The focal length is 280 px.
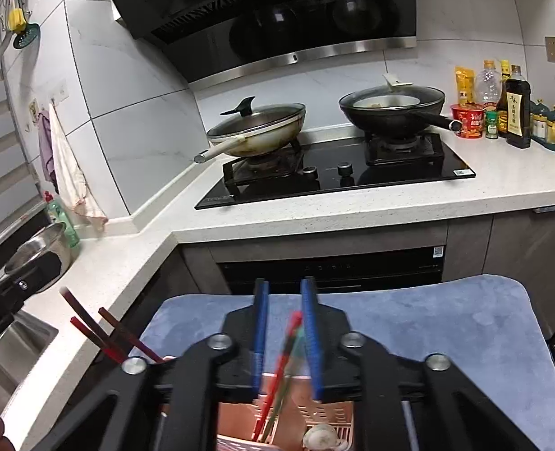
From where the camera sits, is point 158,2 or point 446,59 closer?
point 158,2

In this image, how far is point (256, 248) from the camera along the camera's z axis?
2.256 ft

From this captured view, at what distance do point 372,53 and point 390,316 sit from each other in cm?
92.2

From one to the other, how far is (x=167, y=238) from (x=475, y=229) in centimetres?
75.8

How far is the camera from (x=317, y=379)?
0.223 feet

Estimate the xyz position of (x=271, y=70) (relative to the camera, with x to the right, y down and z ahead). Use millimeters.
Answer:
(-27, -604, 972)

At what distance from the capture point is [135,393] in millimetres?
56

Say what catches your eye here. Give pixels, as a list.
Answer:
- green chopstick (284, 391)

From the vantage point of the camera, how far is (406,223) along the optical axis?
1.840ft

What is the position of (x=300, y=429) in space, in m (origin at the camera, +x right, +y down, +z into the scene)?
(0.024, 0.222, 0.244)

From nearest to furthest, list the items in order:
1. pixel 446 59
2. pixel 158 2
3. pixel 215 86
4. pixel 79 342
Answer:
pixel 79 342 → pixel 158 2 → pixel 446 59 → pixel 215 86

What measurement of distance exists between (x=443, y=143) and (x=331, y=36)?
0.52 metres

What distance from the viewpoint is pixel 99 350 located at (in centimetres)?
43.4

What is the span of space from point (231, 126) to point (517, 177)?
0.82 meters

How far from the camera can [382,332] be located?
0.37m

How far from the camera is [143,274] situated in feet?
1.93

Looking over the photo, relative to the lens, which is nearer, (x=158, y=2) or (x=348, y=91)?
(x=158, y=2)

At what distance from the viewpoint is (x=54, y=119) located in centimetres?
58.9
